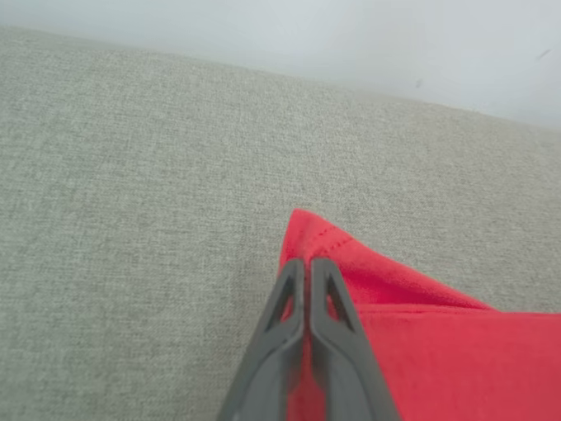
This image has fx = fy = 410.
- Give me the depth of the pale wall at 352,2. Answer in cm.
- Looks like 35.7 cm.
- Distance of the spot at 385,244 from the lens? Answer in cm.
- About 16.6 cm.
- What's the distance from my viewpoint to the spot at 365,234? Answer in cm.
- Maybe 16.7 cm.
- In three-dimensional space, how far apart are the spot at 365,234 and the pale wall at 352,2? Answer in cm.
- Roughly 27.3 cm.
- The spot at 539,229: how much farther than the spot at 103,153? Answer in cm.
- Roughly 2.6 cm farther from the camera.
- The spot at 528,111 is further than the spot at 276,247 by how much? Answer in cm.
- Roughly 30.1 cm.
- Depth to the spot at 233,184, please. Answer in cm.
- Somewhere near 17.2 cm.
